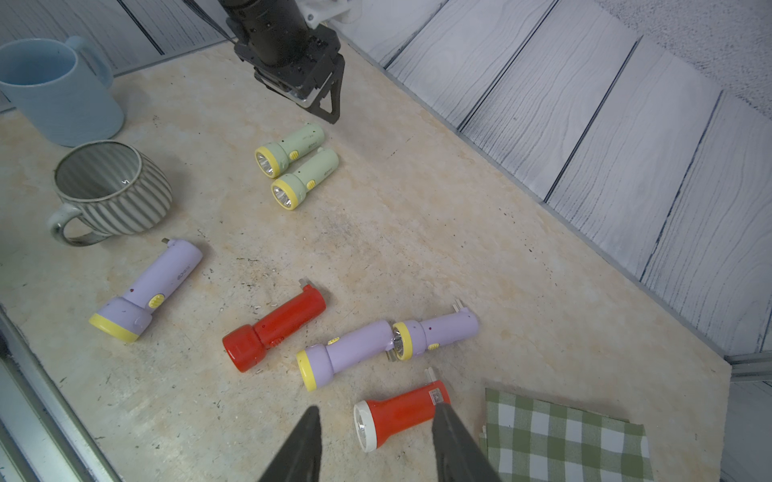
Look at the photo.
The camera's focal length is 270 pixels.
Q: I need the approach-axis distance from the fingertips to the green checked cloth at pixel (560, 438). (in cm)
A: That'd be 15.0cm.
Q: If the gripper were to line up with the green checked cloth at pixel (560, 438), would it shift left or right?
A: That's right.
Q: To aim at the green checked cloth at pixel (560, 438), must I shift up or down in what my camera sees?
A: Go down.
